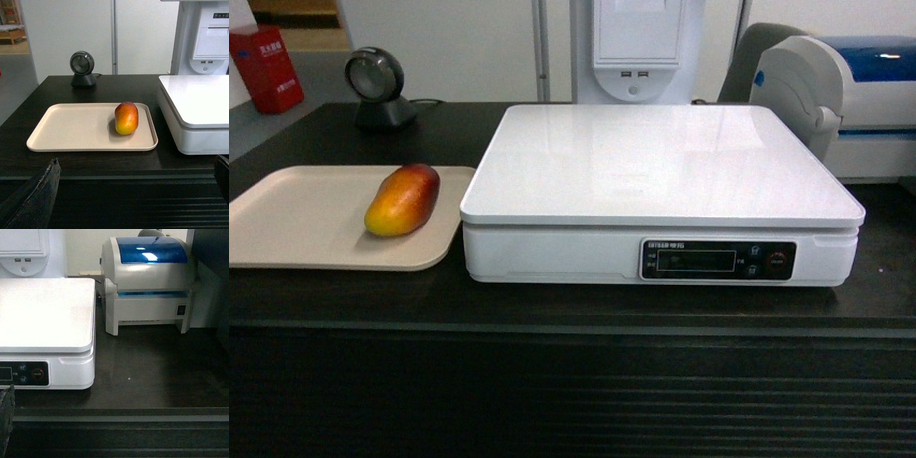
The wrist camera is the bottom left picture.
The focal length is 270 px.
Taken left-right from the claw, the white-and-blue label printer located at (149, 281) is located 0.081 metres to the right.
